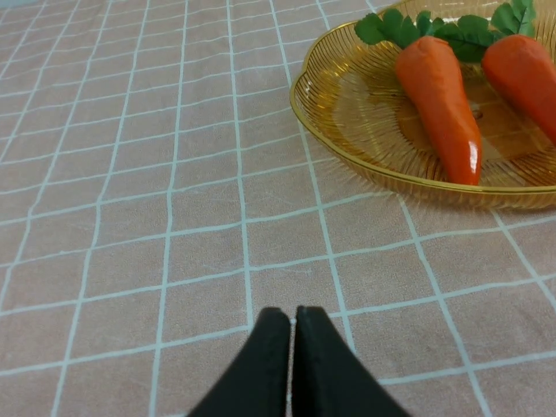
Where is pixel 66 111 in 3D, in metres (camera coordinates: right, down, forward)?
(-0.183, -0.084, 0.455)

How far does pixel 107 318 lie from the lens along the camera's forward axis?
280 mm

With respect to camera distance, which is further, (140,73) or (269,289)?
(140,73)

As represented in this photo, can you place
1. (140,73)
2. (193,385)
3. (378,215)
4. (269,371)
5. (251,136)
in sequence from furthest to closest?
(140,73) → (251,136) → (378,215) → (193,385) → (269,371)

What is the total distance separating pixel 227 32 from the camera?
53.2 cm

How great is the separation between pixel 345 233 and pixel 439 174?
2.91 inches

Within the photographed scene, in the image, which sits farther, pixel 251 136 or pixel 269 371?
pixel 251 136

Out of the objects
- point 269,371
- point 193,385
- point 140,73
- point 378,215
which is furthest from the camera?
point 140,73

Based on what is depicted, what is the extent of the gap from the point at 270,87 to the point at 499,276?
252mm

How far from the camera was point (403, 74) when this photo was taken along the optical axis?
1.203 ft

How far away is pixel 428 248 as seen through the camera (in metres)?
0.282

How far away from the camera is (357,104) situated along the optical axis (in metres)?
0.392

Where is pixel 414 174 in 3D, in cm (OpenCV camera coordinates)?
(8.5, -2.1, 32.5)

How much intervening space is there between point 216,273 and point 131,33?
37.4 cm

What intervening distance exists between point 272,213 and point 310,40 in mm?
236

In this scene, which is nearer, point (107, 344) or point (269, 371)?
point (269, 371)

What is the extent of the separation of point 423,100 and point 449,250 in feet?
0.364

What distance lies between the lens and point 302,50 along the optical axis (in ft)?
1.577

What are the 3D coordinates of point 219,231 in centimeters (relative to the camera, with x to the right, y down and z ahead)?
(-3.5, 1.4, 31.6)

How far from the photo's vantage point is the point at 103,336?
0.891 feet

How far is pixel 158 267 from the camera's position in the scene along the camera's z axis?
0.990 feet

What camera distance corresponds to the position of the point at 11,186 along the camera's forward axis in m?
0.383

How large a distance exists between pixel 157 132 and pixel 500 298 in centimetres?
27.6
